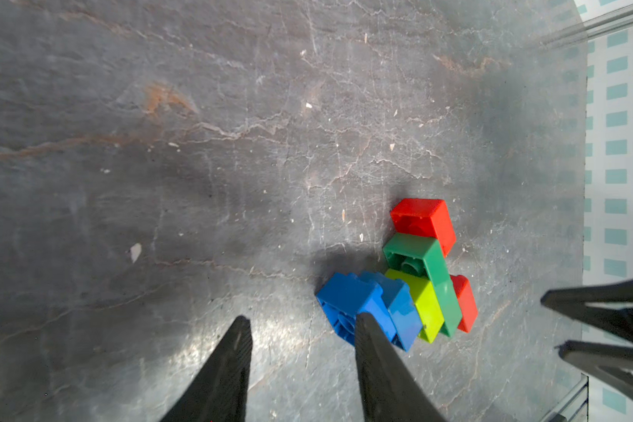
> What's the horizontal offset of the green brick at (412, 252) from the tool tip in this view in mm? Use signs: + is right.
72
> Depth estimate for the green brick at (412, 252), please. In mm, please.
165
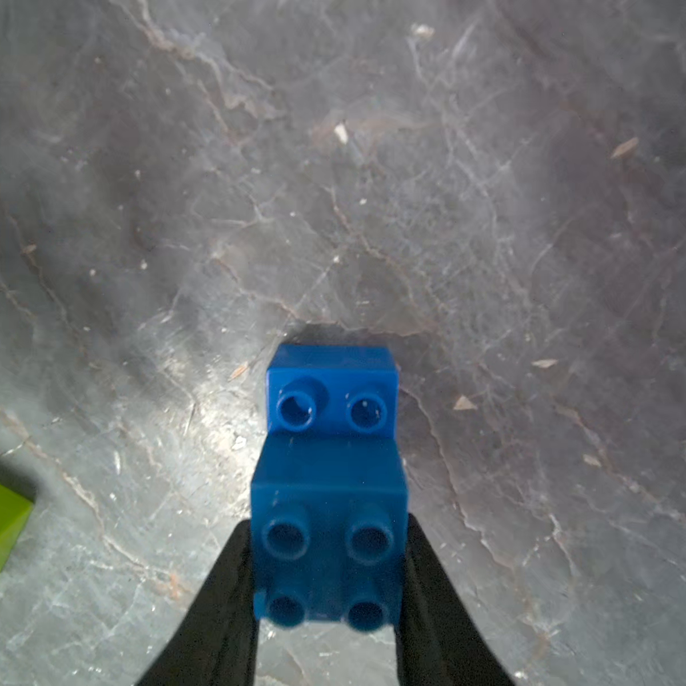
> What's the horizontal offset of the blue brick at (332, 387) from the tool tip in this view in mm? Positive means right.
2
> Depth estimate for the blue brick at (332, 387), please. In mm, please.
94
